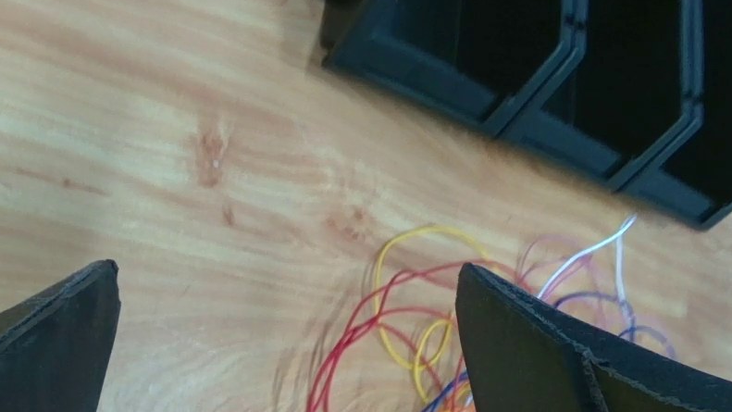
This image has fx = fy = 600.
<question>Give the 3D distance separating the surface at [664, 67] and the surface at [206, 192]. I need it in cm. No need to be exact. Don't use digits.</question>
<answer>thirty-two centimetres</answer>
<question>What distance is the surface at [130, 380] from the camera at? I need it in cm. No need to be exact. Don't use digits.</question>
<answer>twenty-five centimetres</answer>
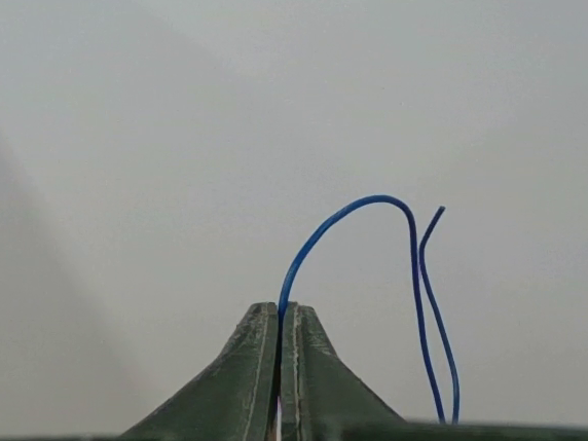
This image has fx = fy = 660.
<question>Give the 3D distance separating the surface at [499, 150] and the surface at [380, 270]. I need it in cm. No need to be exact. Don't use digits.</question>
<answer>ten centimetres</answer>
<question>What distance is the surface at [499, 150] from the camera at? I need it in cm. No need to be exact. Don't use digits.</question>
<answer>thirty-seven centimetres</answer>
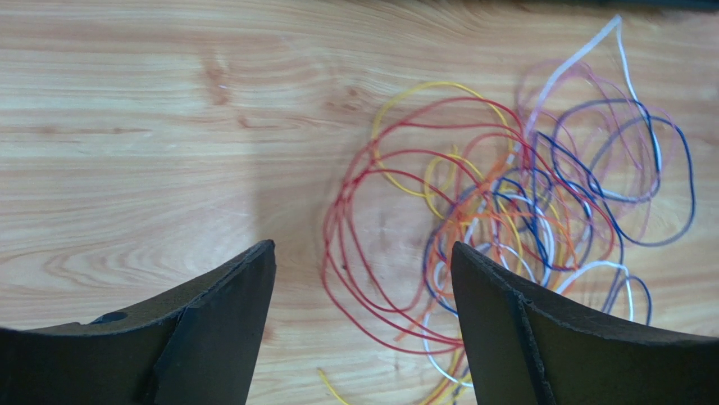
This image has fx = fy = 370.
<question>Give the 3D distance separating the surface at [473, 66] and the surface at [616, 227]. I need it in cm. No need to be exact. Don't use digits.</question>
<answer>eighteen centimetres</answer>
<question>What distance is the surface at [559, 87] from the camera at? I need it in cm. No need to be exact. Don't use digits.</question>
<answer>thirty centimetres</answer>
